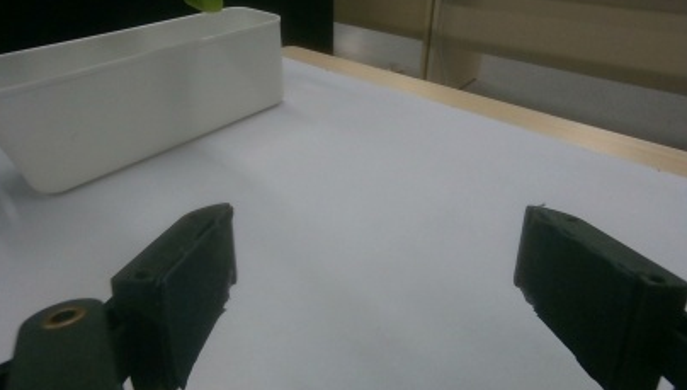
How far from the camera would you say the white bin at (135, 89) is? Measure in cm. 32 cm
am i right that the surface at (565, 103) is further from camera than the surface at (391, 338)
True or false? True
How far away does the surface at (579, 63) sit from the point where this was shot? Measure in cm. 140 cm
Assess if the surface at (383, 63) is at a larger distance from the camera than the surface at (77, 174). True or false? True
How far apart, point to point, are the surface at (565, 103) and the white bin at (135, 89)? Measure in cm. 218 cm
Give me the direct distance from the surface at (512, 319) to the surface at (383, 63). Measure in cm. 245 cm
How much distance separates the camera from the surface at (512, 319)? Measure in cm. 21 cm
